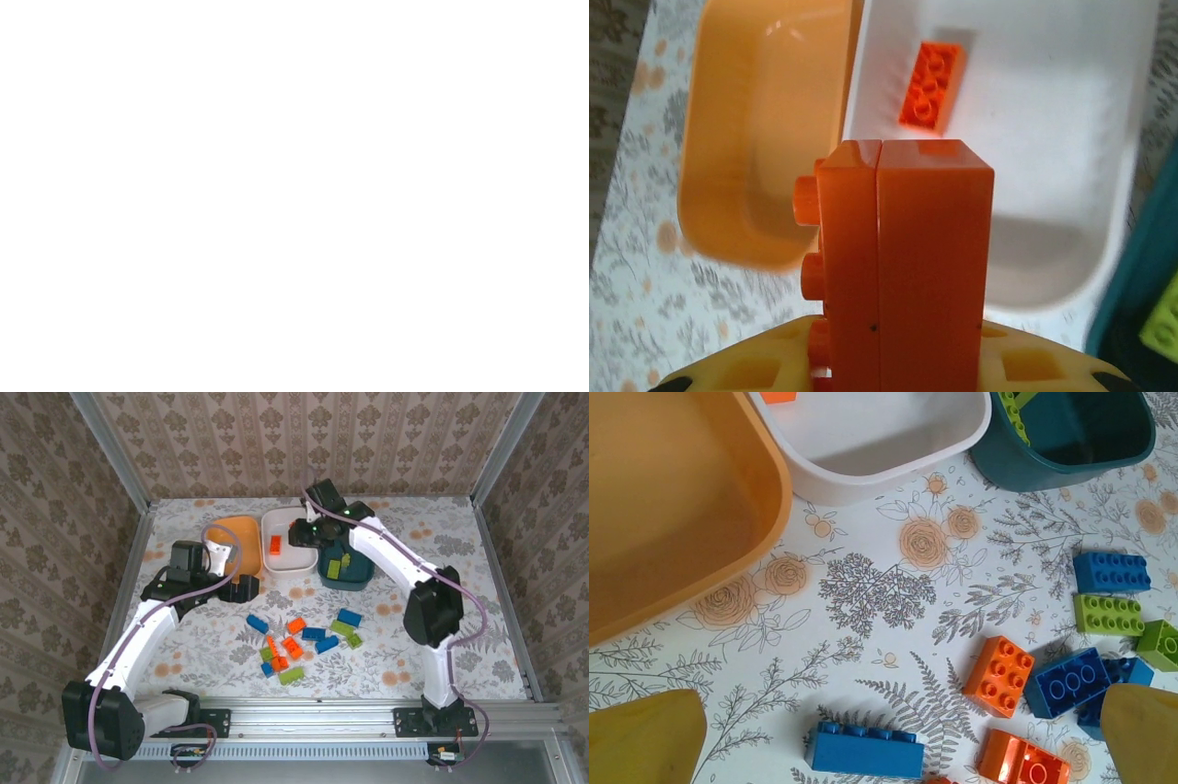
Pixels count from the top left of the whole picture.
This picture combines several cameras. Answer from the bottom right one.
(1) Need the left-right offset of the white tub near (871, 413) wrt the fingertips. A rough figure will do.
Solution: left: 22 mm
(2) Along the gripper's pointing direction, would the white tub near (871, 413) lie beyond a 190 mm advance?
Solution: yes
(3) in the cam frame, jaws up or down toward the white tub near (871, 413)
Solution: up
